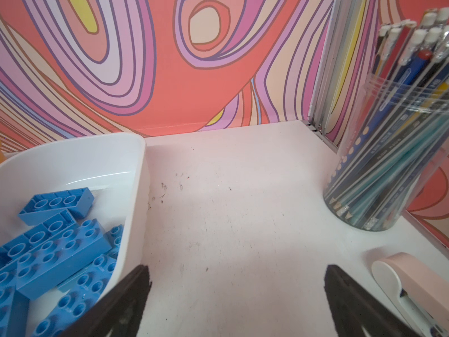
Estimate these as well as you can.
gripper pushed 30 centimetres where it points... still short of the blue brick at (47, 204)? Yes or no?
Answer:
no
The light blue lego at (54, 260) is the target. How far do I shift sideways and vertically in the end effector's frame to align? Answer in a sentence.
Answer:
To line the gripper up with the light blue lego at (54, 260) in its own frame, it should move 16 centimetres left and 6 centimetres down.
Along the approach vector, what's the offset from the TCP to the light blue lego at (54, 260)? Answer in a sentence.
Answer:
Counting only the direction the gripper points, the light blue lego at (54, 260) is ahead of the jaw tips by 5 centimetres.
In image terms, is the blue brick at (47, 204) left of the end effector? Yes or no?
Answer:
yes
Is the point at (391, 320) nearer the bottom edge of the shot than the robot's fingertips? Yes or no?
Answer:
Yes.
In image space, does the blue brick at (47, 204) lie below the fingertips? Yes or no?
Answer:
No.
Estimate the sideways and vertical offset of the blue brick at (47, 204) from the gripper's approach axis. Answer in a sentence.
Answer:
To line the gripper up with the blue brick at (47, 204) in its own frame, it should move 22 centimetres left and 5 centimetres down.
